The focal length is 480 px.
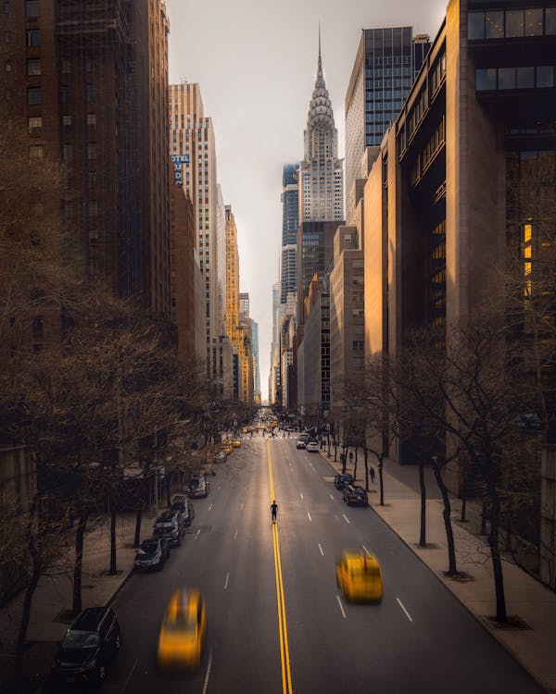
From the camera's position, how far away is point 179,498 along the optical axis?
3475 cm

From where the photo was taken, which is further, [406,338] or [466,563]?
[406,338]

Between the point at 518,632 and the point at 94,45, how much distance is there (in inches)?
2520

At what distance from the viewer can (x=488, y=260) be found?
37.2 meters

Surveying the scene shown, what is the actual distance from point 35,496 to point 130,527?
53.4 ft

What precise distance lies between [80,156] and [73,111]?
213 inches

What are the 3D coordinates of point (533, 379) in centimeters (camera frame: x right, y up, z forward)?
(1756, -226, 3309)

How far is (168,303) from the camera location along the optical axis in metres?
78.8

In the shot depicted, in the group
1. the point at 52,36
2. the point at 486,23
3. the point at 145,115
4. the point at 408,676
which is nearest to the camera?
the point at 408,676

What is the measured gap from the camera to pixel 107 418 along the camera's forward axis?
60.7ft

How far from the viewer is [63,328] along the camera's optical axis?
1692 inches

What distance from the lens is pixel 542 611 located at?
1717 cm

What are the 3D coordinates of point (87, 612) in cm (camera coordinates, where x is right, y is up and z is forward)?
(-589, -820, 1487)

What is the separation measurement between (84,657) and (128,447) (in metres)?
22.3

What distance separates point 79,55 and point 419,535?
58.4 metres

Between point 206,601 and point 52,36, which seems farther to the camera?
point 52,36

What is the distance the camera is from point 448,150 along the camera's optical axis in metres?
39.9

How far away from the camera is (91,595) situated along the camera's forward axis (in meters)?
19.4

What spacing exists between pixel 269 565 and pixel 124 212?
4707 cm

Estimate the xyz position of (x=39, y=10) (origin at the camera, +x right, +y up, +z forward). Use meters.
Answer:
(-24.35, 34.38, 49.09)

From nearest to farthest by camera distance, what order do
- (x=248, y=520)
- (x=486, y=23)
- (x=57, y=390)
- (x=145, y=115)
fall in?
(x=57, y=390)
(x=248, y=520)
(x=486, y=23)
(x=145, y=115)

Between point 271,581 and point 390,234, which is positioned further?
point 390,234

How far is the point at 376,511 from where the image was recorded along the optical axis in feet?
113
